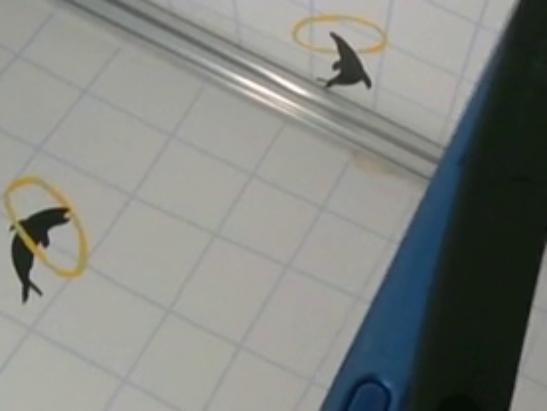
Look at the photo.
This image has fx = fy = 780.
<question>Please report the distance between the lens and the spot at pixel (437, 348). (in cm) Answer in a sentence.</question>
<answer>That's 6.0 centimeters.</answer>
<question>Distance of the spot at pixel (158, 328) from the lens, in cm? Tell me briefly.</question>
<answer>Around 73.1 centimeters.</answer>
<question>What is the distance between the camera and the spot at pixel (372, 222), in cm? Tell me briefly.</question>
<answer>76.7 centimeters from the camera.</answer>
<question>how far the spot at pixel (372, 222) from the spot at pixel (162, 340)
(in cm) Answer in a sentence.</question>
<answer>It's about 23.0 centimeters.</answer>
